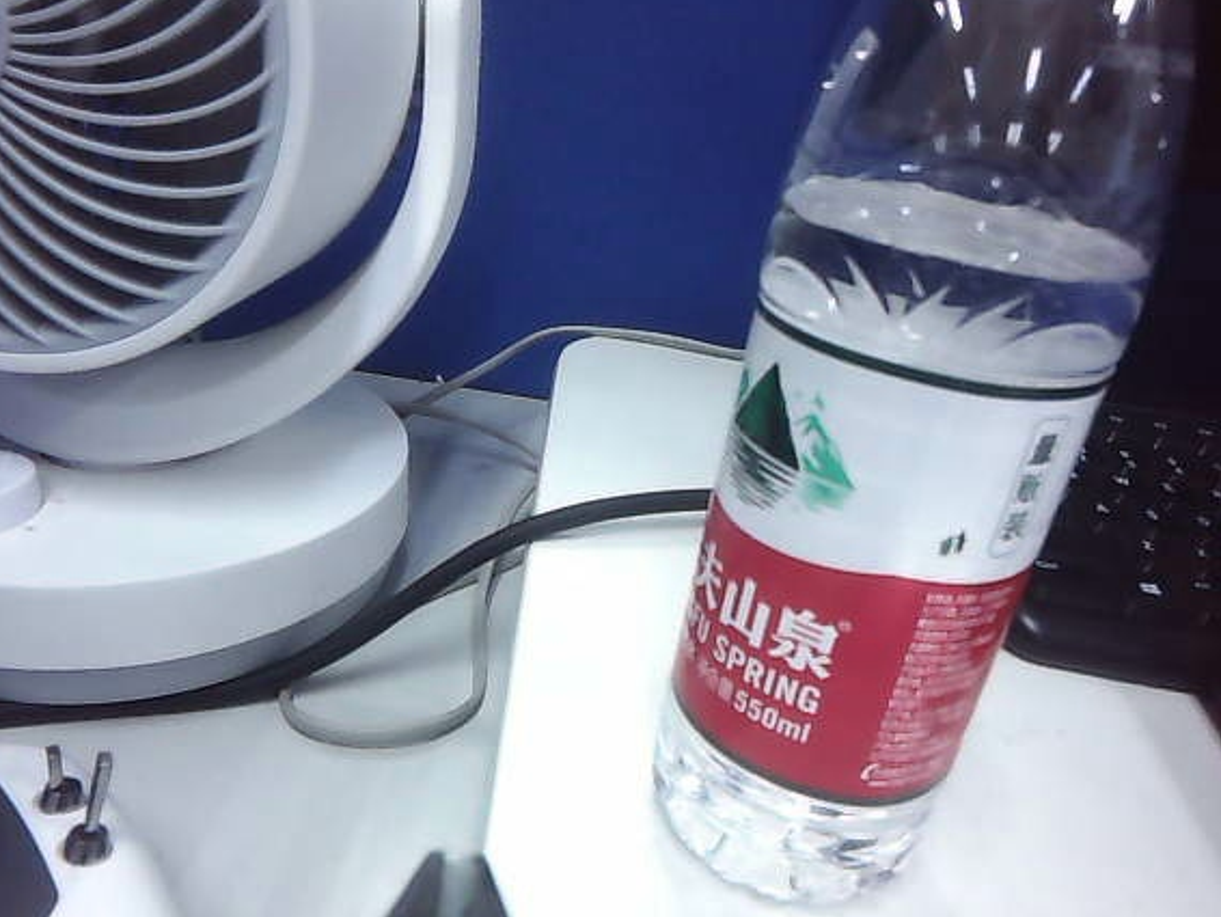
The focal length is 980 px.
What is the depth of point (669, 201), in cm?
51.5
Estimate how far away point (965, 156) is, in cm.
15.4
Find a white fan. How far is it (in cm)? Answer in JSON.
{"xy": [98, 145], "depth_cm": 26.2}
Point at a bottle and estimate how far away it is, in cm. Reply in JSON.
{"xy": [961, 242], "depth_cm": 15.5}
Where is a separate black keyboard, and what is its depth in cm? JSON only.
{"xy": [1125, 598], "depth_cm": 31.5}
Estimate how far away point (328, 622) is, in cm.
34.6
